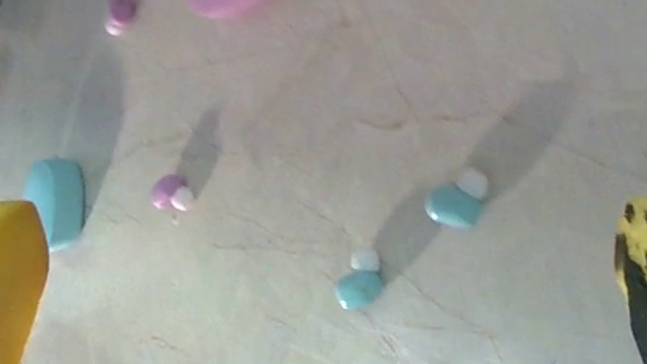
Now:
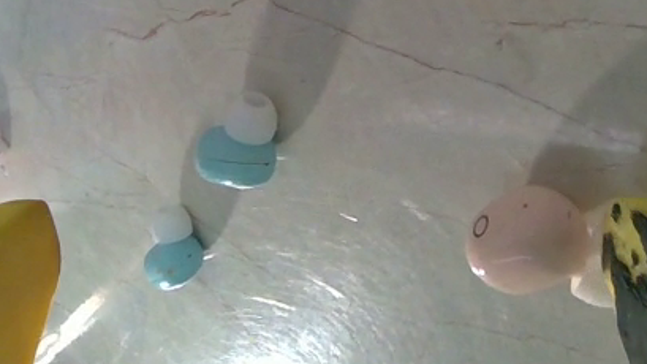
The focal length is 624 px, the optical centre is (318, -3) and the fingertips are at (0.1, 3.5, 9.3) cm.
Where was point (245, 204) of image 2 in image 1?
[436, 248]
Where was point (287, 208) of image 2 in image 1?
[471, 251]
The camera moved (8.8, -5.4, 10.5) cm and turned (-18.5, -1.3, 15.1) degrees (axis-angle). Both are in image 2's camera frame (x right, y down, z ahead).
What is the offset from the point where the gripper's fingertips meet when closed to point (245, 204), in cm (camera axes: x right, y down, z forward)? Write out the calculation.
Match in image 1: (436, 248)
Lens distortion: small
With the camera's turn undone = (436, 248) rotated by (18.5, 1.3, -15.1) degrees = (475, -1)
Disparity in x = 475 − 245 = 230 px
Pixels from centre = 475 − 318 = 157 px
Depth = (focal length × move right − pixels from centre × move ahead) / disparity = (624 × 8.8 − 157 × 10.5) / 230 = (5491.2 − 1648.5) / 230 = 3842.7 / 230 = 16.7 cm
Right of the camera = (x − centre x) × depth / focal length = (245 − 318) × 16.7 / 624 = -2.0 cm
Down from the camera = (y − centre y) × depth / focal length = (204 − (-3)) × 16.7 / 624 = 5.5 cm
From the fingertips = (right, down, depth) − fingertips = (-2.0, 5.5, 16.7) − (0.1, 3.5, 9.3) = (-2.1, 2.0, 7.4) cm
Between the fingers? no
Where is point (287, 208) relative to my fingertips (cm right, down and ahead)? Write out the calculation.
Match in image 1: (471, 251)
Lens distortion: small
With the camera's turn undone = (471, 251) rotated by (18.5, 1.3, -15.1) degrees = (508, -7)
Disparity in x = 508 − 287 = 221 px
Pixels from centre = 508 − 318 = 190 px
Depth = (focal length × move right − pixels from centre × move ahead) / disparity = (624 × 8.8 − 190 × 10.5) / 221 = (5491.2 − 1995) / 221 = 3496.2 / 221 = 15.8 cm
Right of the camera = (x − centre x) × depth / focal length = (287 − 318) × 15.8 / 624 = -0.8 cm
Down from the camera = (y − centre y) × depth / focal length = (208 − (-3)) × 15.8 / 624 = 5.3 cm
From the fingertips = (right, down, depth) − fingertips = (-0.8, 5.3, 15.8) − (0.1, 3.5, 9.3) = (-0.9, 1.8, 6.5) cm
Between the fingers? no
